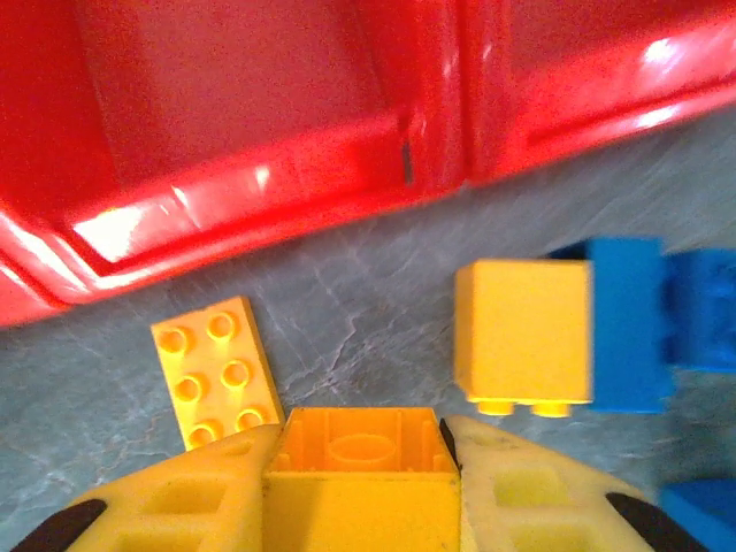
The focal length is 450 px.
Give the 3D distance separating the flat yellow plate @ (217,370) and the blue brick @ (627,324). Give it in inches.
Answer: 5
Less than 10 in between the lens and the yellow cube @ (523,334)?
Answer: Yes
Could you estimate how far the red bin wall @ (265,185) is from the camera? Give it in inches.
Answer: 5
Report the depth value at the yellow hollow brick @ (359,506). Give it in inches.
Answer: 3
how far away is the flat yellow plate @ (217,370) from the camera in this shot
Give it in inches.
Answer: 6
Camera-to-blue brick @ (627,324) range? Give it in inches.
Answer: 5
